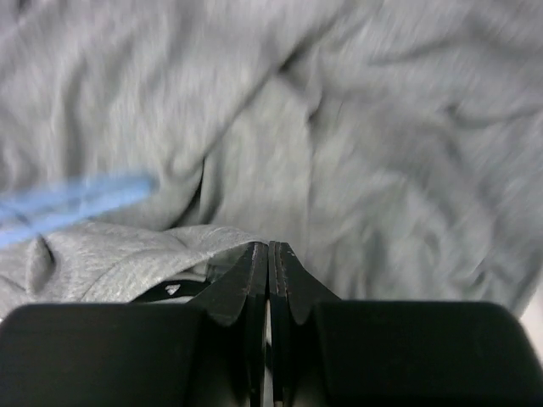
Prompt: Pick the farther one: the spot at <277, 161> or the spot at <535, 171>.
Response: spot at <535, 171>

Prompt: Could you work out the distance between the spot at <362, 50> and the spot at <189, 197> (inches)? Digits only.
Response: 5.4

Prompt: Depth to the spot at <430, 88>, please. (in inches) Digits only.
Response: 7.8

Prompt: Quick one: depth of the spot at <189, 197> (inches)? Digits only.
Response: 7.7

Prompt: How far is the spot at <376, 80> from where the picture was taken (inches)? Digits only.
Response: 7.7

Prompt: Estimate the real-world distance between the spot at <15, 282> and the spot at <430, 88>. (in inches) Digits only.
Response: 11.2

